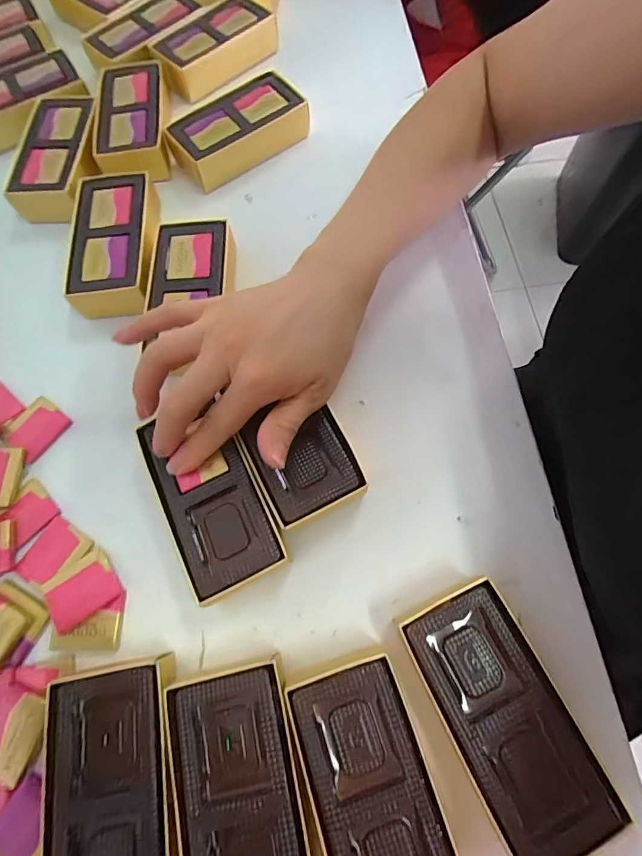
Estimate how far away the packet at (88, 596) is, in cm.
25.5
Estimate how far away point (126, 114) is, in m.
0.36
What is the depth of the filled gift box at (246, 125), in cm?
37.5
